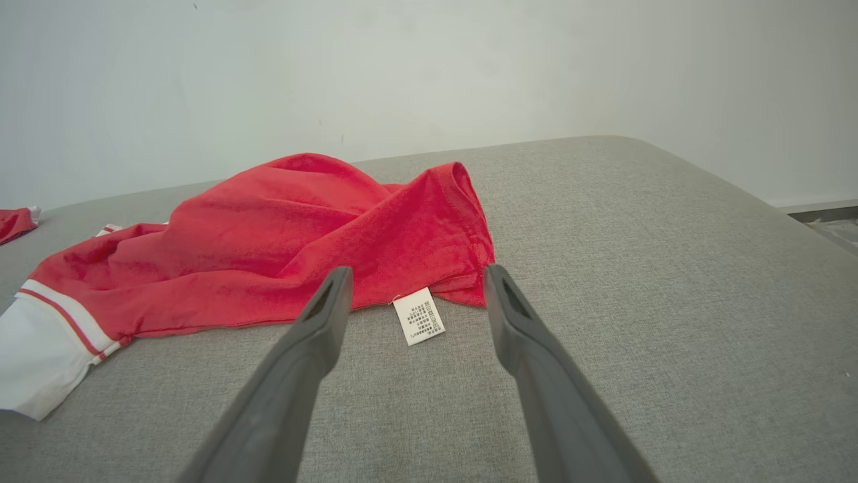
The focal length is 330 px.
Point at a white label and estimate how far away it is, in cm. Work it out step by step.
Pixel: (419, 314)
Opposite edges: (410, 294), (427, 339)
Span in pixels = sqrt((427 - 410)**2 + (339 - 294)**2) = 48 px
Real span ~ 3.2 cm
Distance = focal length * real span / span in pixels = 330 * 3.2 / 48 = 22.0 cm
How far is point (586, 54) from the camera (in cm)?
56.6
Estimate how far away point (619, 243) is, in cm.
25.6
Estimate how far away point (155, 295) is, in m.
0.222
